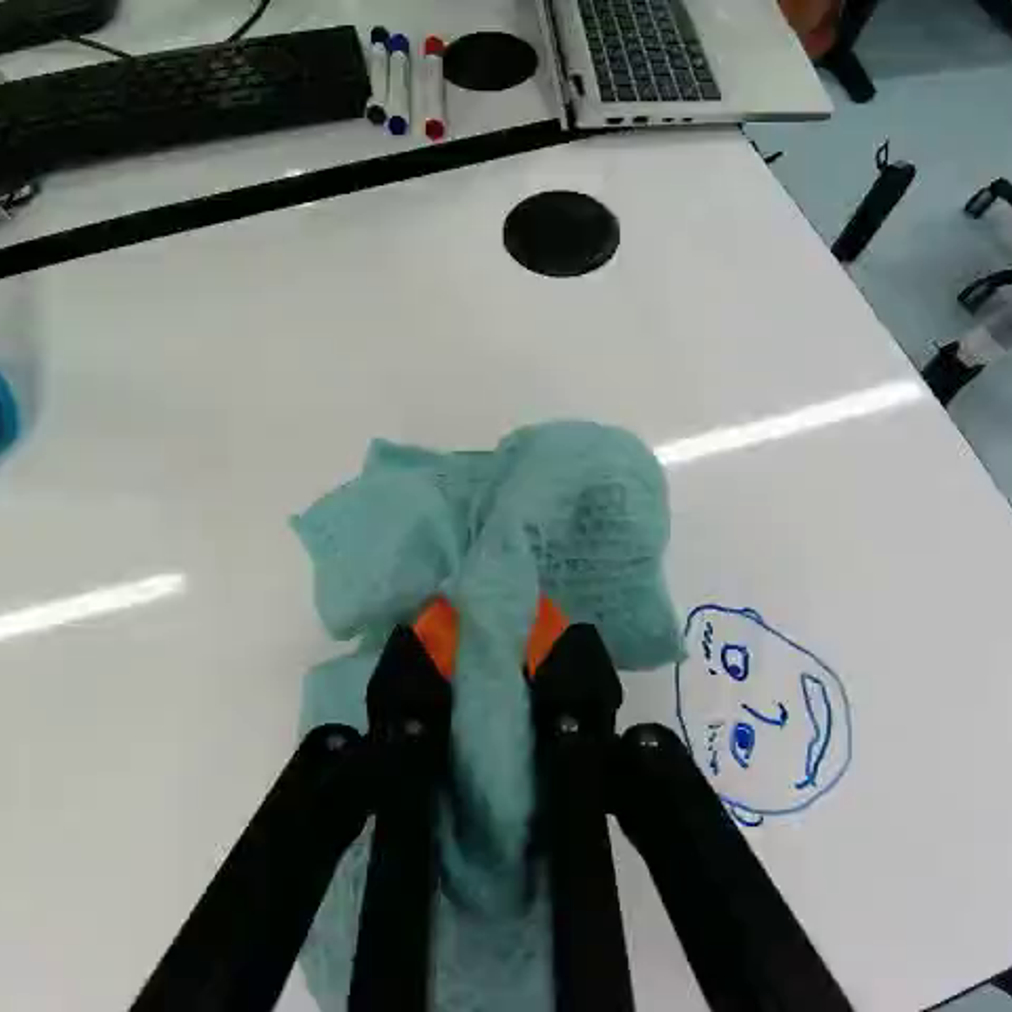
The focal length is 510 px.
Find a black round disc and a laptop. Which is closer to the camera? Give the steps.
Black round disc: pixel (559, 232), depth: about 39.1 cm
Laptop: pixel (639, 62), depth: about 43.9 cm
Compare the depths: 39.1 < 43.9
Closer to the camera: black round disc
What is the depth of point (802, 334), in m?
0.355
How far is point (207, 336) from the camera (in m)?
0.360
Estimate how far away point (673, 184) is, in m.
0.410
